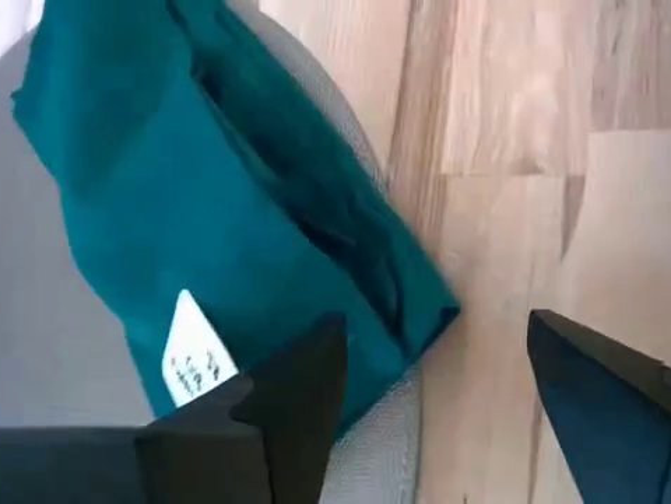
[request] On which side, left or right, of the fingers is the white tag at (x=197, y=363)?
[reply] left
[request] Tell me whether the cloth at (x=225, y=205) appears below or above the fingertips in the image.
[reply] above
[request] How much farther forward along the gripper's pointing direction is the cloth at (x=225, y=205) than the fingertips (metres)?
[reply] 0.051
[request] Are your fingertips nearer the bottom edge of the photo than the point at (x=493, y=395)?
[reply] no
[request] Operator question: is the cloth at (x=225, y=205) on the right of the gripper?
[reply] no
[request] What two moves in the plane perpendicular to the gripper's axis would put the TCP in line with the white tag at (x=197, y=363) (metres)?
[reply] 0.072 to the left / 0.023 down
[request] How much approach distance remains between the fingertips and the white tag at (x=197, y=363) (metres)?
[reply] 0.021
